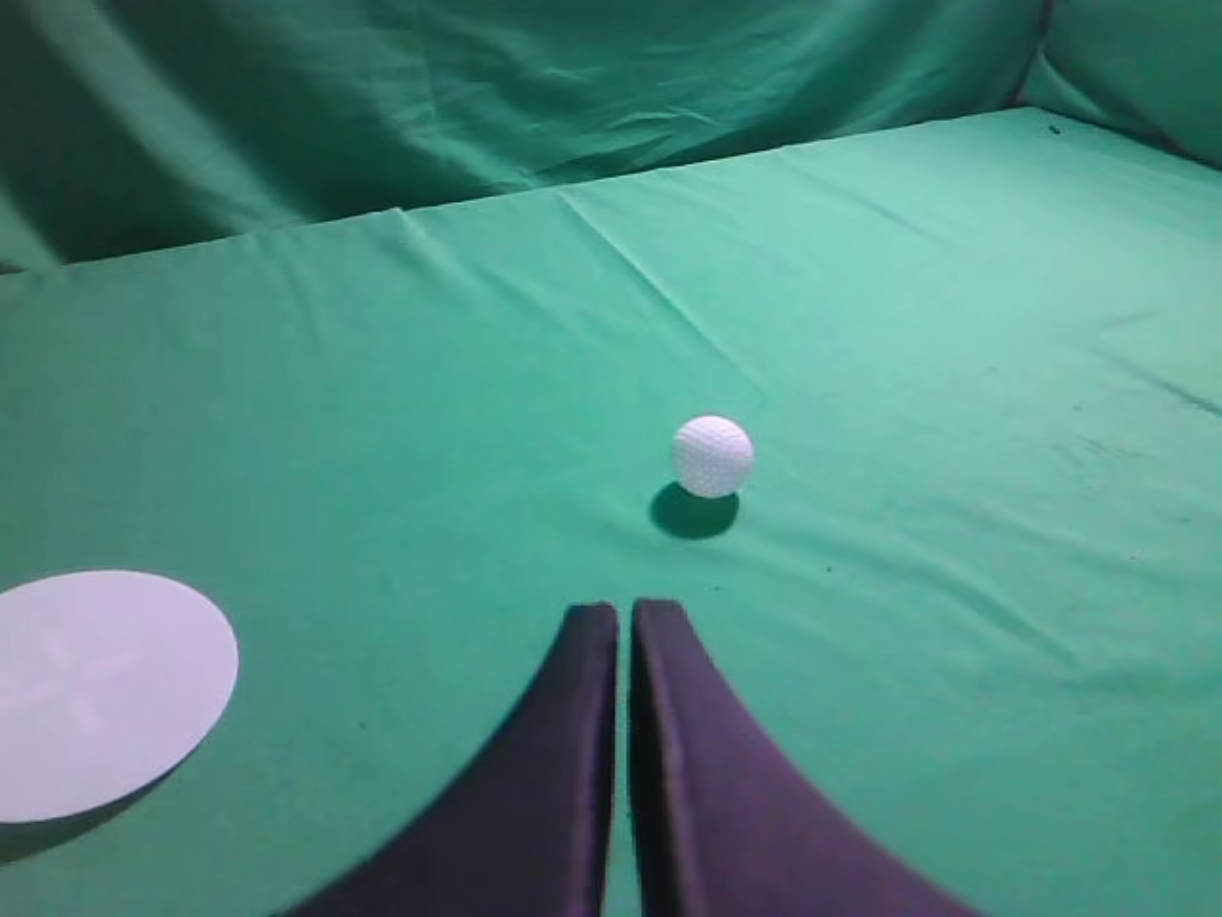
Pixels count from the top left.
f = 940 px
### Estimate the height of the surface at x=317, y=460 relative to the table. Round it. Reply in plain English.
Its height is 0 cm.

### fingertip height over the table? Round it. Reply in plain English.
The drop is 21 cm.

